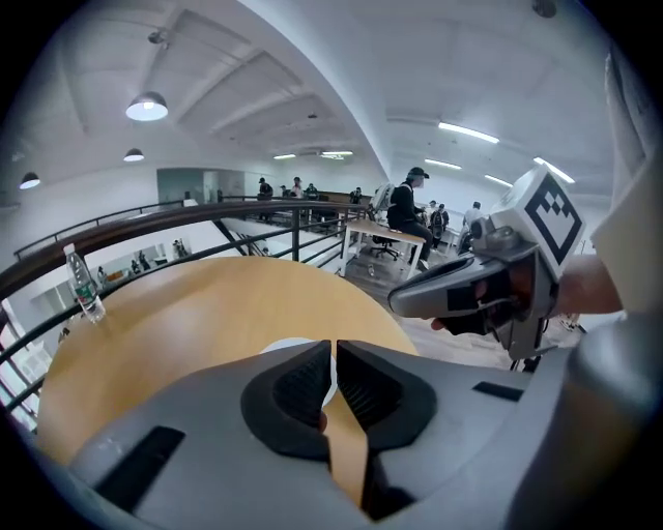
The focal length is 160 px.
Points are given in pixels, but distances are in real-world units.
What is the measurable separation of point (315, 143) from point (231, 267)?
653.3 centimetres

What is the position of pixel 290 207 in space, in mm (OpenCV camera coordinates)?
(-330, -447, 1172)

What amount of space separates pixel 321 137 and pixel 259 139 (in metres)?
2.45

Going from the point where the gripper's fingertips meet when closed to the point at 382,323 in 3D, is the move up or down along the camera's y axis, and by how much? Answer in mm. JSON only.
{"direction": "down", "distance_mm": 106}

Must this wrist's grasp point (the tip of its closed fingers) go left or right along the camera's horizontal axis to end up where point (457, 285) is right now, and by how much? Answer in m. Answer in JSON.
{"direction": "right", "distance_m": 0.093}

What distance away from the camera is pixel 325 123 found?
3.77 m

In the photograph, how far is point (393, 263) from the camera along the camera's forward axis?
300.0cm

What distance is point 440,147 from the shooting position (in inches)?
147.29

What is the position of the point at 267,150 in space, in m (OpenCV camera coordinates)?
(-2.811, -4.951, 5.653)

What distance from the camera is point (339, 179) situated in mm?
5803

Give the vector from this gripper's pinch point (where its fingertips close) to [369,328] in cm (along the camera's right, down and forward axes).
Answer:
(8.5, 11.0, 26.4)

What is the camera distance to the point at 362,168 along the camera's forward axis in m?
5.39

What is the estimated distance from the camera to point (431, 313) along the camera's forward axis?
0.404 feet

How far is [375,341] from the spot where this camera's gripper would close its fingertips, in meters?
0.28

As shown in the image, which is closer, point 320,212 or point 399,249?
point 399,249

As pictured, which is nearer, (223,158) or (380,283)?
(380,283)

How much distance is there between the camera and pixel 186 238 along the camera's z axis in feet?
11.57

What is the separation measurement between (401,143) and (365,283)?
5.16m

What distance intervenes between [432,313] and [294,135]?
6.65 metres

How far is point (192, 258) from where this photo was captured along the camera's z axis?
2.011 ft

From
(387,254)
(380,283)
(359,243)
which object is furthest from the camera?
(387,254)

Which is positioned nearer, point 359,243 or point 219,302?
point 219,302

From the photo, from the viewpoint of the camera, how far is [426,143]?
379.3 cm

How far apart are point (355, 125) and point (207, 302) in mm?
2582

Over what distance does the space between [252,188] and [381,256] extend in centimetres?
652.8

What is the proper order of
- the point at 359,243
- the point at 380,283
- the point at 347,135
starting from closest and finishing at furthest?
the point at 380,283 → the point at 359,243 → the point at 347,135

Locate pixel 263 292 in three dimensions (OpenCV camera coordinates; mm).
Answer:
(-211, 87, 454)
